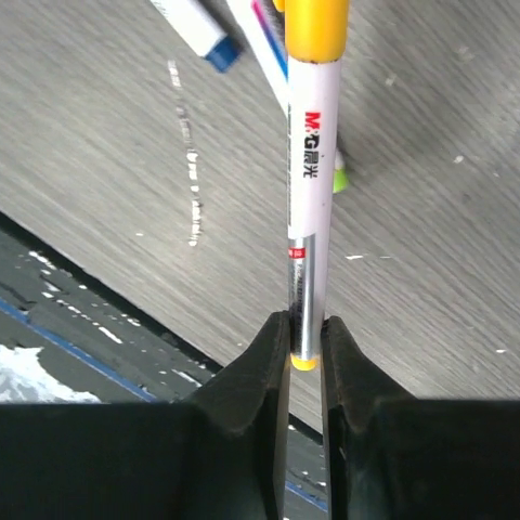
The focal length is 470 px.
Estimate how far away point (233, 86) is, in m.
0.157
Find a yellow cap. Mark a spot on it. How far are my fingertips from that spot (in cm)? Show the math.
Where the fingertips would meet: pixel (304, 323), depth: about 14.9 cm
Yellow cap: pixel (324, 38), depth: about 8.0 cm
Ahead = object depth - fingertip depth = 8.0 - 14.9 = -6.9 cm
Right of the fingertips: about 0.5 cm
Down from the fingertips: about -5.7 cm
Distance = sqrt(ahead^2 + right^2 + down^2) = sqrt((-6.9)^2 + 0.5^2 + (-5.7)^2) = 9.0 cm
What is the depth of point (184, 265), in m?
0.219
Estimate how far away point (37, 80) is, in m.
0.174
